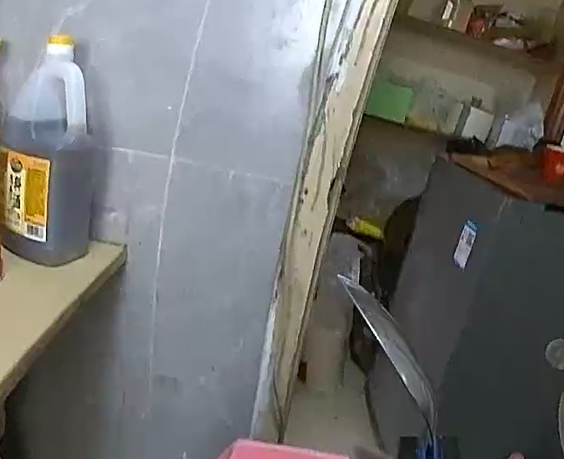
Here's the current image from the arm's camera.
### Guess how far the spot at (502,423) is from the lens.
Roughly 109.5 centimeters.

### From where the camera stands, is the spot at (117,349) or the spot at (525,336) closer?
The spot at (117,349).

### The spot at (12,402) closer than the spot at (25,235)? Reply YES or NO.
NO.

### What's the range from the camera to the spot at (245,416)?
Roughly 72.0 centimeters.

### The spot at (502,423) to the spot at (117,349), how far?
Roughly 91.2 centimeters.

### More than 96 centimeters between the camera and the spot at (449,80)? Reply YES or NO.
YES.

